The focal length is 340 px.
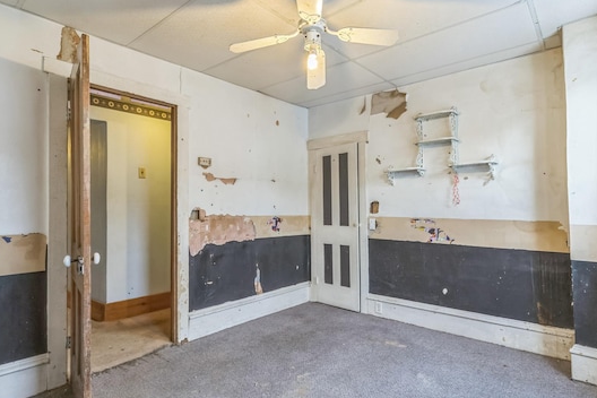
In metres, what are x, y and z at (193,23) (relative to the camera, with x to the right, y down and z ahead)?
(-0.71, -1.19, 2.39)

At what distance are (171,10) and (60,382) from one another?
2593 mm

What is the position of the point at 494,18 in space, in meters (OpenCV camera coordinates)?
(1.35, -1.23, 2.30)

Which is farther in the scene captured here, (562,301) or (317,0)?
(562,301)

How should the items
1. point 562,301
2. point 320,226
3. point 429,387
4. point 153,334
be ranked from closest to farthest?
1. point 429,387
2. point 562,301
3. point 153,334
4. point 320,226

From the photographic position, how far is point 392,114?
11.9 feet

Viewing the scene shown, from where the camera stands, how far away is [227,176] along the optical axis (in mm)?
3468

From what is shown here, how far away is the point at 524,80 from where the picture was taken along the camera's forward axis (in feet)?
9.25

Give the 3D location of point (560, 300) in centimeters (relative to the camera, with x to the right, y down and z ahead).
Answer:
(210, 81, 256)

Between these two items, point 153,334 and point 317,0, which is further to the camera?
point 153,334

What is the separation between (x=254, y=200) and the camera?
3724mm

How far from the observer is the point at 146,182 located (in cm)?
419

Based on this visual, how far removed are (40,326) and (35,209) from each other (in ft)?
2.54

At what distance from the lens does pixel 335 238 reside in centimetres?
406

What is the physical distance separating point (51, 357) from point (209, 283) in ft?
4.17

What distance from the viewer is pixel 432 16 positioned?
227 cm

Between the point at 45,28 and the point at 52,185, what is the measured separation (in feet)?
3.48

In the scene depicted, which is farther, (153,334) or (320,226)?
(320,226)

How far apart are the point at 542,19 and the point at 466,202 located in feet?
4.93

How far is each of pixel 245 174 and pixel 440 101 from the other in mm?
2109

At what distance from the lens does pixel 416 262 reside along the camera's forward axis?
3384mm

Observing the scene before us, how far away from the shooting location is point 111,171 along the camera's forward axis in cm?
389

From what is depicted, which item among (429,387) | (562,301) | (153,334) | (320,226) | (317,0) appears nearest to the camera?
(317,0)
